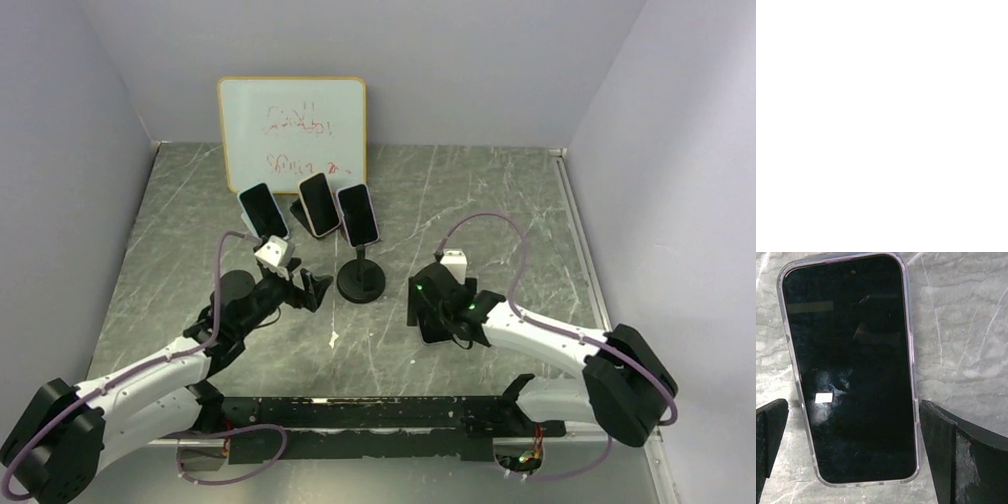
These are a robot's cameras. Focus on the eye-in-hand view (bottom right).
Operator: Determine whether the gripper is lined up with the flat phone at (850, 368) to a tolerance of 3.2 cm. (Y/N)
Robot: Y
